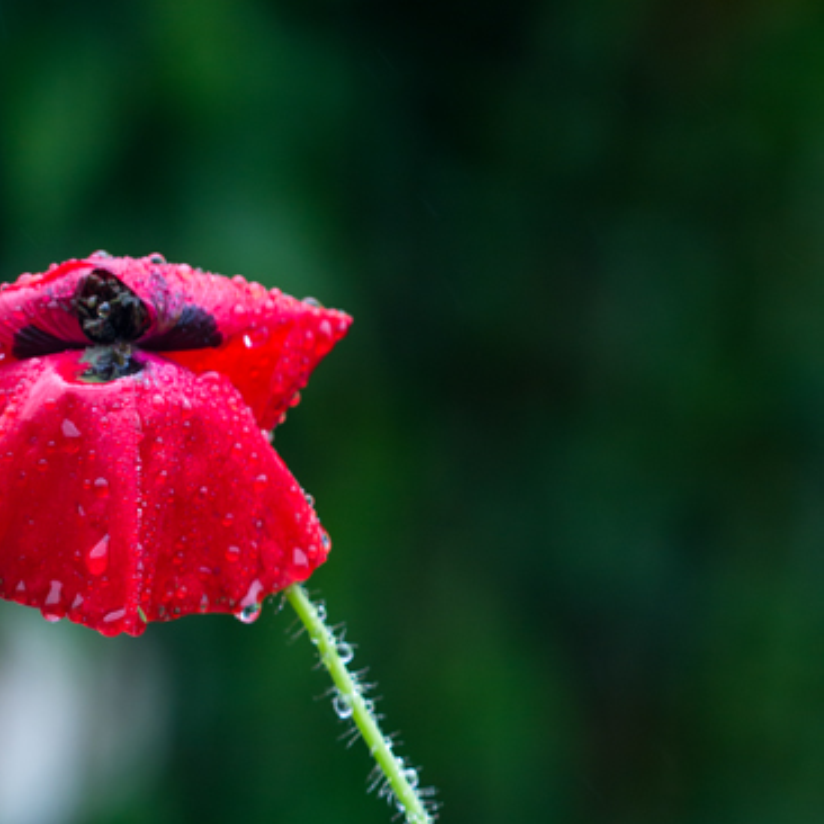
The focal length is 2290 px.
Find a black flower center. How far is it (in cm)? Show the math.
Location: (118, 329)
Opposite edges: (12, 338), (215, 325)
Apparent size = √((215 − 12)² + (338 − 325)²) = 203 px
Physical size ≈ 2.5 cm
Depth = focal length × physical size / apparent size = 2290 × 2.5 / 203 = 28.2 cm
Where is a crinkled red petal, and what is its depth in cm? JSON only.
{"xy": [43, 307], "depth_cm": 27.8}
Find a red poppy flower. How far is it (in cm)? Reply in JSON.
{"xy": [97, 442], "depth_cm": 26.6}
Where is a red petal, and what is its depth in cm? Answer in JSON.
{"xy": [120, 503], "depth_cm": 26.5}
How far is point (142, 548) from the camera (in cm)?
26.8
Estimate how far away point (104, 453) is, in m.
0.266
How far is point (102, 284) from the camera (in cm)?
27.7
